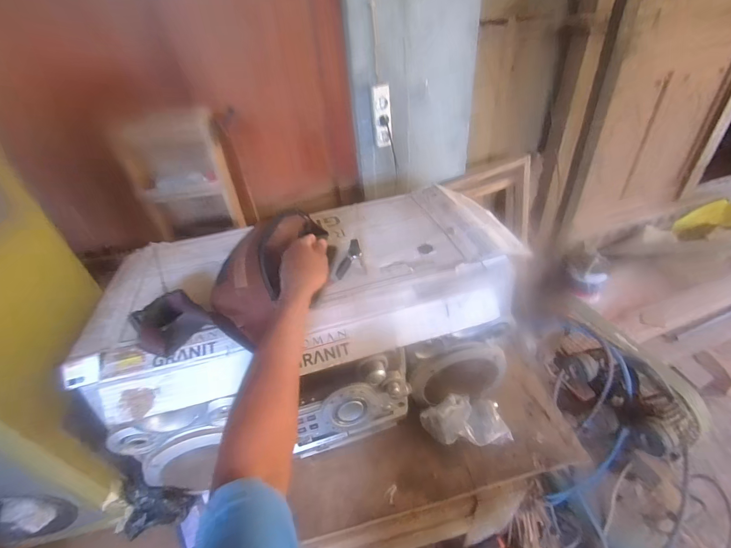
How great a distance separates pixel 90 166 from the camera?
3.730 feet

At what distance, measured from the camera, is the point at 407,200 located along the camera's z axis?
2.654 ft

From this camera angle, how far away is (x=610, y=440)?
3.606 feet

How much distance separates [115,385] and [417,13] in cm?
117.2

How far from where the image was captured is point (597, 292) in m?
1.739

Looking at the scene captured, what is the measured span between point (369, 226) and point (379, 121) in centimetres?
56.6

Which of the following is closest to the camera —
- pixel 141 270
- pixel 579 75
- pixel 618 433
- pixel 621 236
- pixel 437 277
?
pixel 437 277

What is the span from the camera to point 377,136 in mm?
1165

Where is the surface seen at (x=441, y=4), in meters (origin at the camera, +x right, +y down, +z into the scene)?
(0.226, -0.795, 1.022)

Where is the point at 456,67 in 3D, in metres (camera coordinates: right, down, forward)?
(0.297, -0.676, 1.132)

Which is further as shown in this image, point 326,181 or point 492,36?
point 492,36

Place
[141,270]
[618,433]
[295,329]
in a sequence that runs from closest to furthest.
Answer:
[295,329], [141,270], [618,433]

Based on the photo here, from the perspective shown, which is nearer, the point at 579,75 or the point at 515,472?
the point at 515,472

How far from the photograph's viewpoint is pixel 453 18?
1.050 meters

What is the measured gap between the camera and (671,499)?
0.975m

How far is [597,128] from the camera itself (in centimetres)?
136.3

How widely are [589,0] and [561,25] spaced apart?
0.456 ft

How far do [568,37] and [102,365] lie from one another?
1844 millimetres

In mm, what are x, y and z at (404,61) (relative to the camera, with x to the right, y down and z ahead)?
(122, -665, 1087)

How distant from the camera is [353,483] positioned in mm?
660

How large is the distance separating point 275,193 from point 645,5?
1591 millimetres

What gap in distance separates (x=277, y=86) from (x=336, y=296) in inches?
31.98

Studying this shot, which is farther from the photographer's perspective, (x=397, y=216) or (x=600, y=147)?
(x=600, y=147)
